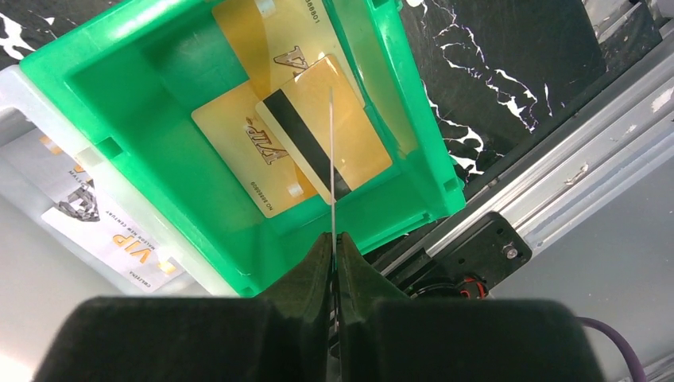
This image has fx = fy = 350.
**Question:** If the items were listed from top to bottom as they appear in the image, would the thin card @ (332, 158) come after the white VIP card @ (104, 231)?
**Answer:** no

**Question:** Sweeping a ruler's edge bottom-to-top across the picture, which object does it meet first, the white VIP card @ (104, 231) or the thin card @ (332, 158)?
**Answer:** the white VIP card

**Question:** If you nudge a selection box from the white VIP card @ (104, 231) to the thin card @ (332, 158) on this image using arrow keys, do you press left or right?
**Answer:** right

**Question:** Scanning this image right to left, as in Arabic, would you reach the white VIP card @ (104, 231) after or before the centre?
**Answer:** after

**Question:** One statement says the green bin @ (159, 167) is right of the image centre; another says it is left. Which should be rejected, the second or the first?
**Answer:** the first

